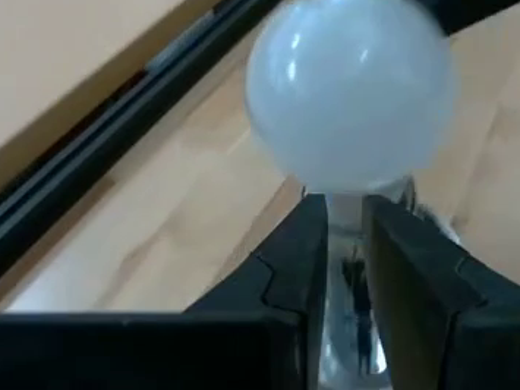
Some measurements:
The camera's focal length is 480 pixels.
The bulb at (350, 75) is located 0.032 metres from the end effector's fingertips.
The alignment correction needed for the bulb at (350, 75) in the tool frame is 0.001 metres right and 0.030 metres up.
